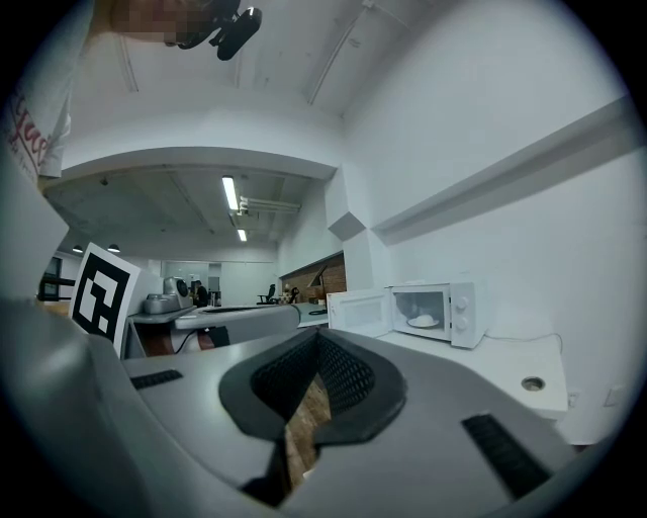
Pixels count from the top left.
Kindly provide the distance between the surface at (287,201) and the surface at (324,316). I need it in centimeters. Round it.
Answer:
About 310 centimeters.
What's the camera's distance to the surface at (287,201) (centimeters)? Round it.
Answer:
It's roughly 372 centimeters from the lens.
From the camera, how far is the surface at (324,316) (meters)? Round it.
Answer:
Somewhere near 1.48 meters.
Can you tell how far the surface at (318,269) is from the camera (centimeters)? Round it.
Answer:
The depth is 275 centimeters.
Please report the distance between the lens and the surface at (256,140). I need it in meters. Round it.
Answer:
About 1.10 meters from the camera.
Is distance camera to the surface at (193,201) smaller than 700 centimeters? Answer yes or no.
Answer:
yes
